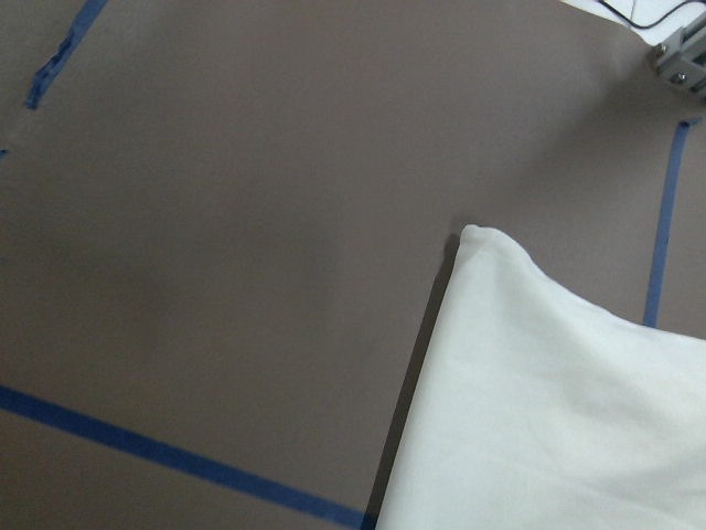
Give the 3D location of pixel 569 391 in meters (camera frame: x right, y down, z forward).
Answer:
(0.129, 0.074, 0.307)

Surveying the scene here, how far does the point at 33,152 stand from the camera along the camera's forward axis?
27.2 cm

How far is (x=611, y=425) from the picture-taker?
308mm

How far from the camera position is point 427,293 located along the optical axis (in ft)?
0.997

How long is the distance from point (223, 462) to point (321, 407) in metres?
0.055

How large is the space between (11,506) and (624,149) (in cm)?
42.3

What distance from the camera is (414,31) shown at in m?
0.353

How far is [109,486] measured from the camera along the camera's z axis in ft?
0.787

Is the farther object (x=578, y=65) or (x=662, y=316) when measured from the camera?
(x=578, y=65)

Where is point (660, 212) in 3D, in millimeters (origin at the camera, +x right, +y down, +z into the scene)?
(217, -39, 362)

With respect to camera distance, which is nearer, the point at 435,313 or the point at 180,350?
the point at 180,350

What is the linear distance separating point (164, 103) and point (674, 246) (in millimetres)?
349

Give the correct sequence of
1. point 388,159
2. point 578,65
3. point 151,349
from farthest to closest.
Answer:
point 578,65 → point 388,159 → point 151,349

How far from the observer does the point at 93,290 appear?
26.1 centimetres

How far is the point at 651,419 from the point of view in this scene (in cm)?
31.6

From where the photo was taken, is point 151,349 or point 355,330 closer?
point 151,349

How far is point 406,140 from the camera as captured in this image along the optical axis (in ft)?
1.077

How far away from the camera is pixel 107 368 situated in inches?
9.95

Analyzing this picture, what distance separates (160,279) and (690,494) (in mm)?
334

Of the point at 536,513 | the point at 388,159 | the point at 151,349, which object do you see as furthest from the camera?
the point at 388,159

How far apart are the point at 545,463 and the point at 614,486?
0.046 metres

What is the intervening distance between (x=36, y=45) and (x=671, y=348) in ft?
1.405

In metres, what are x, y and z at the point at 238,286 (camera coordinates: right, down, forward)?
(-0.062, 0.010, 0.279)
